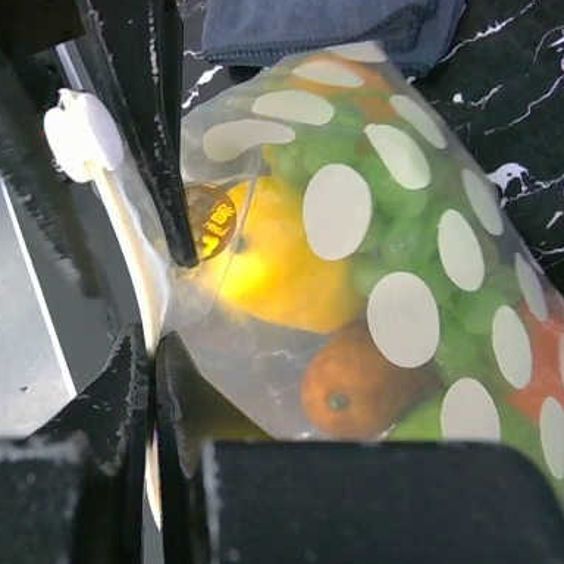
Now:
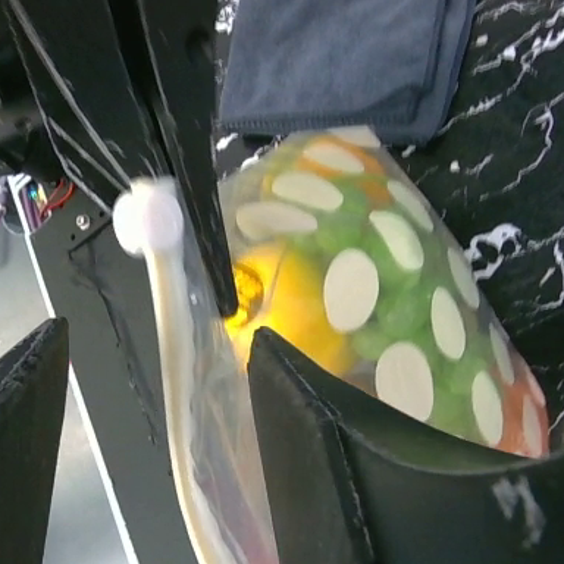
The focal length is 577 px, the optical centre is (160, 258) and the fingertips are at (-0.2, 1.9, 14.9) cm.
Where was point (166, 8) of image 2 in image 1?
out of view
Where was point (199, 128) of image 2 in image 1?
[131, 26]
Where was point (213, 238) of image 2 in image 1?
[158, 169]
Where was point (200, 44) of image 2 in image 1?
out of view
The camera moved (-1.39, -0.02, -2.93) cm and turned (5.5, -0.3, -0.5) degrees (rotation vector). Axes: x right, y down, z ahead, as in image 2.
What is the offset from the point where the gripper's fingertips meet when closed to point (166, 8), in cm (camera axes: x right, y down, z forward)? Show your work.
Match in image 1: out of view, so can't triangulate
Depth ≈ 13.2 cm
Right of the camera = (x - centre x) · depth / focal length = (166 - 160) · 13.2 / 577 = 0.1 cm
Down from the camera = (y - centre y) · depth / focal length = (8 - 258) · 13.2 / 577 = -5.7 cm
From the fingertips = (right, down, depth) - fingertips = (0.1, -5.7, 13.2) - (-0.2, 1.9, 14.9) = (0.3, -7.6, -1.7) cm
If I closed now, would that point be between the fingertips? no
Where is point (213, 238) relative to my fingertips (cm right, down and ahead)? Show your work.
Match in image 1: (158, 169)
Lens distortion: small
Without the rotation = (158, 169) rotated by (-5.5, 0.3, 0.5) degrees = (162, 225)
Disparity in x = 162 - 213 = -51 px
Pixels from centre = 162 - 160 = 2 px
Depth = (focal length · move right - pixels from centre · move ahead) / disparity = (577 · (-1.39) - 2 · (-2.93)) / (-51) = (-802.03 - (-5.86)) / (-51) = -796.17 / (-51) = 15.6 cm
Right of the camera = (x - centre x) · depth / focal length = (213 - 160) · 15.6 / 577 = 1.4 cm
Down from the camera = (y - centre y) · depth / focal length = (238 - 258) · 15.6 / 577 = -0.5 cm
From the fingertips = (right, down, depth) - fingertips = (1.4, -0.5, 15.6) - (-0.2, 1.9, 14.9) = (1.6, -2.4, 0.7) cm
If I closed now, would that point be between the fingertips? no
